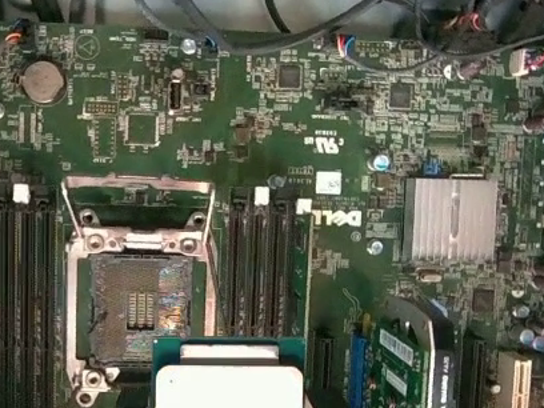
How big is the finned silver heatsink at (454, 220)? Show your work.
Actual size: about 4.7 cm
Opposite edges: (404, 218), (496, 222)
Size in pixels = sqrt((496 - 404)^2 + (222 - 218)^2) = 92 px
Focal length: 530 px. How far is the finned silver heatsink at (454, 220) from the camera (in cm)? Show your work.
Distance from the camera = focal length * actual size / size in pixels = 530 * 4.7 / 92 = 27.1 cm
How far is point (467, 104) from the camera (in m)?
0.276
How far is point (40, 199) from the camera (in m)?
0.255
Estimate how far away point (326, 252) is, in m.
0.278
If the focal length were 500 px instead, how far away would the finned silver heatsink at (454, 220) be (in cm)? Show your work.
Distance from the camera = focal length * actual size / size in pixels = 500 * 4.7 / 92 = 25.5 cm
